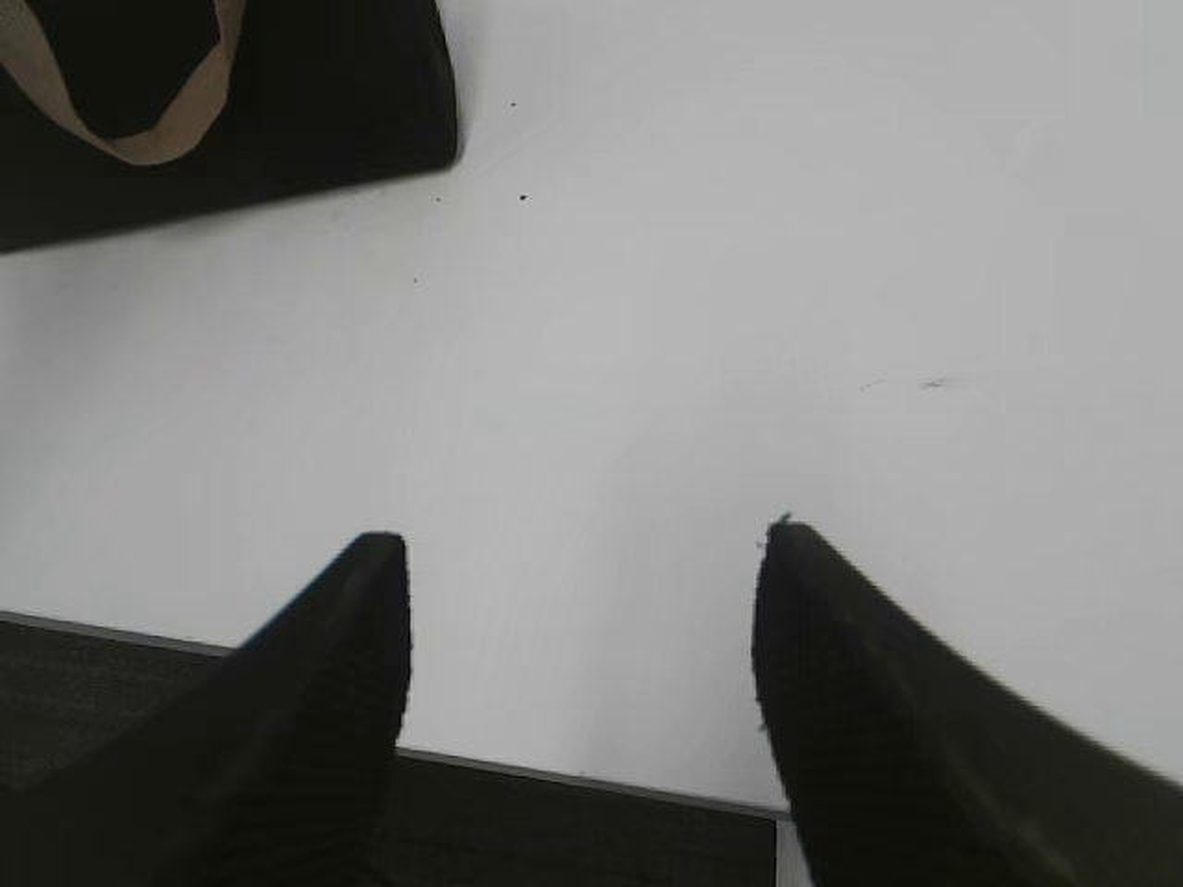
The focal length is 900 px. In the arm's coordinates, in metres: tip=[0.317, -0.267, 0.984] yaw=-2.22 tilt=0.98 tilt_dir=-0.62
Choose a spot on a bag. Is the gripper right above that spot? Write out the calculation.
Bag: pixel (280, 95)
Going straight down, the gripper lands at: (601, 821)
Offset right in the image ≈ -0.135 m
Offset up in the image ≈ 0.288 m
Image right, in the arm's axes = (cos(yaw), sin(yaw)) = (cos(-2.22), sin(-2.22)) = (-0.605, -0.797)
Image up, in the arm's axes = (-sin(yaw), cos(yaw)) = (0.797, -0.605)
Move = offset right · image right + offset up · image up = -0.135 · (-0.605, -0.797) + 0.288 · (0.797, -0.605) = (0.311, -0.067) m
Target = tip + move = (0.317, -0.267) + (0.311, -0.067) = (0.628, -0.334) m
Distance to move = √(0.311² + (-0.067)²) = 0.318 m
Lined up (within 0.02 m)? 0.318 ≥ 0.02, so no
